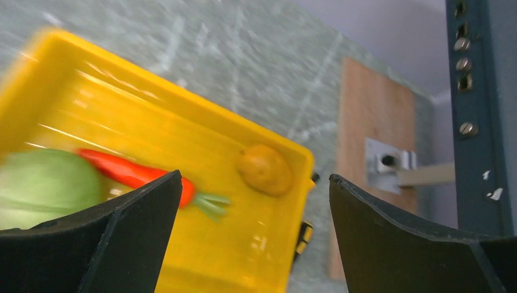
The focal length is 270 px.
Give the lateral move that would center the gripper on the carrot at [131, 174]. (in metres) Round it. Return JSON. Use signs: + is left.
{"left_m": 0.15}

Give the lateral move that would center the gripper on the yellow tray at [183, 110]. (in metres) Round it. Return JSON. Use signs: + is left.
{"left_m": 0.11}

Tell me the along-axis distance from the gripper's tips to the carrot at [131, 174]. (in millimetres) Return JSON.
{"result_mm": 93}

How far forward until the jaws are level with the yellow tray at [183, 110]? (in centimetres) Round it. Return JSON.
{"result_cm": 19}

